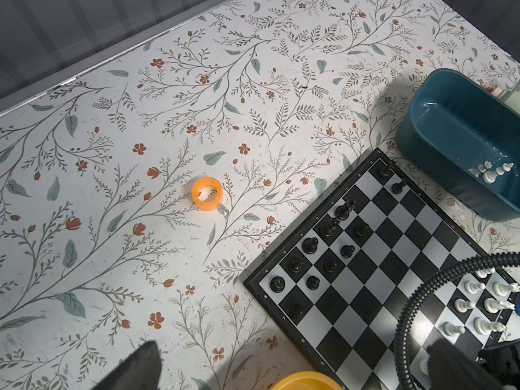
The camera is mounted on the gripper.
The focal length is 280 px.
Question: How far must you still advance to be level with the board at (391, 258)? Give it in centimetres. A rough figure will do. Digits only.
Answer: 24

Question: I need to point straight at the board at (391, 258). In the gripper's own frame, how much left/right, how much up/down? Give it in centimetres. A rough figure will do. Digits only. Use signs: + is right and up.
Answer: (13, -15)

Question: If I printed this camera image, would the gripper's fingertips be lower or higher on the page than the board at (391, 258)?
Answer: lower

